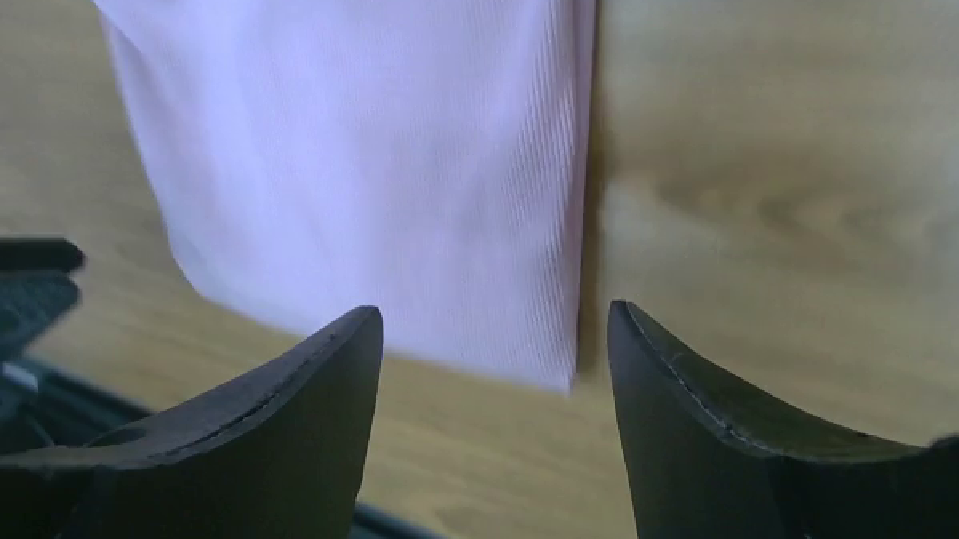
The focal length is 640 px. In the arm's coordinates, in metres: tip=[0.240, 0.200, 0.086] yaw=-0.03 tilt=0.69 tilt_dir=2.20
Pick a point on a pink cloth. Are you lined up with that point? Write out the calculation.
Pink cloth: pixel (349, 31)
Going straight down, the gripper lands at: (582, 240)
Error right in the picture ≈ -0.075 m
Error up in the picture ≈ 0.063 m
Picture right, in the arm's axes = (cos(yaw), sin(yaw)) = (cos(-0.03), sin(-0.03)) = (1.000, -0.030)
Picture up, in the arm's axes = (-sin(yaw), cos(yaw)) = (0.030, 1.000)
Move = error right × picture right + error up × picture up = -0.075 × (1.000, -0.030) + 0.063 × (0.030, 1.000) = (-0.073, 0.065) m
Goal = tip + move = (0.240, 0.200) + (-0.073, 0.065) = (0.167, 0.265) m
Distance to move = √((-0.073)² + 0.065²) = 0.098 m
Lined up (within 0.02 m)? 0.098 ≥ 0.02, so no
